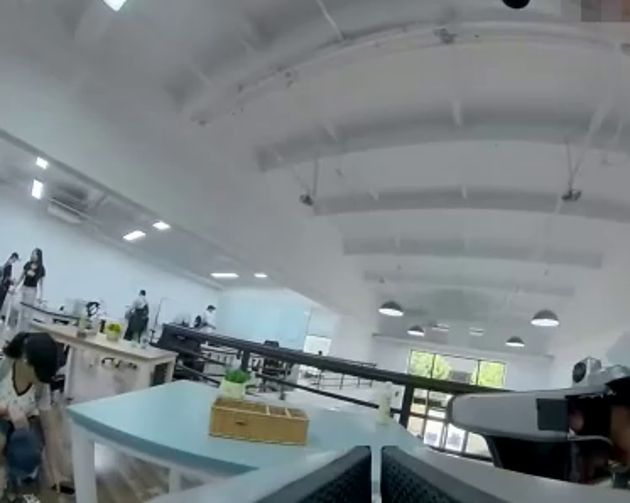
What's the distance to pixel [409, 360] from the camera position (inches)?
208.1 inches

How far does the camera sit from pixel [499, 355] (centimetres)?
470.6 centimetres

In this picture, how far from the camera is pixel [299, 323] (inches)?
216.3 inches

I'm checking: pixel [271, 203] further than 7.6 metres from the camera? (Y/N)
N

